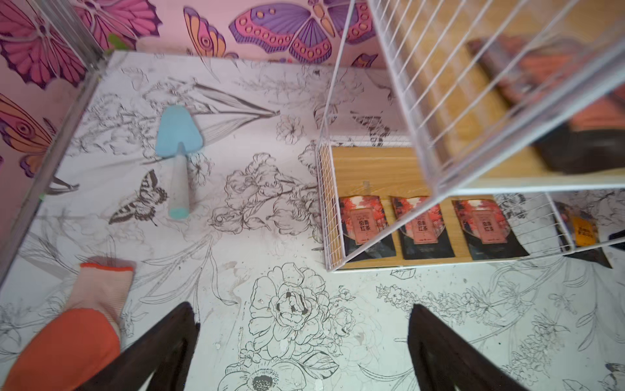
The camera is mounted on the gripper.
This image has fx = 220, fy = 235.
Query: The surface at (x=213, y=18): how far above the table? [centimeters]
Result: approx. 6.2 cm
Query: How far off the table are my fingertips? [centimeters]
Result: approx. 21.6 cm
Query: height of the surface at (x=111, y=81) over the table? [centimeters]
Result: approx. 0.0 cm
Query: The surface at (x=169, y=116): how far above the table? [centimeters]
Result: approx. 1.6 cm
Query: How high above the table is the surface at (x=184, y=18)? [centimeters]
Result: approx. 5.8 cm
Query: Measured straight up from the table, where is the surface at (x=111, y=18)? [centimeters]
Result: approx. 4.6 cm
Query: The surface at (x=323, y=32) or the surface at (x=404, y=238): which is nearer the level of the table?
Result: the surface at (x=404, y=238)
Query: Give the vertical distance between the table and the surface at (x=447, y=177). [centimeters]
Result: approx. 24.7 cm
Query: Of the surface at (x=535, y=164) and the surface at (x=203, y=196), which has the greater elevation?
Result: the surface at (x=535, y=164)
